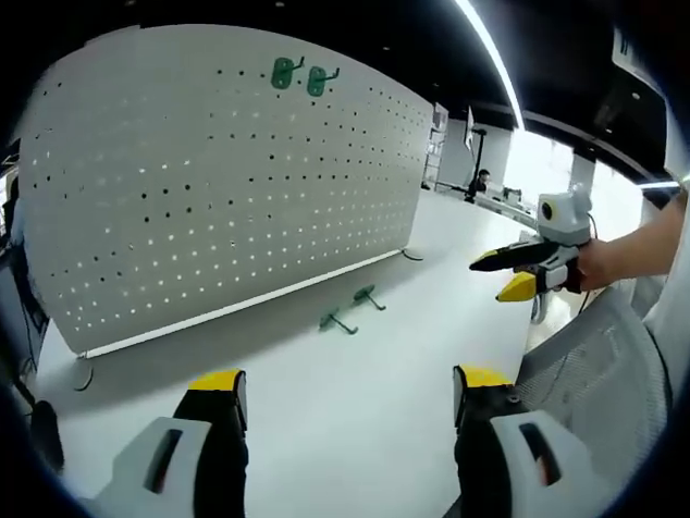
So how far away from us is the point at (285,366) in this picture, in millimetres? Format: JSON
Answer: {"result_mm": 235}
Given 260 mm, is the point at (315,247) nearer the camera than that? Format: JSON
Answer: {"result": false}
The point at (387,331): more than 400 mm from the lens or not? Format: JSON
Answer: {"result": false}
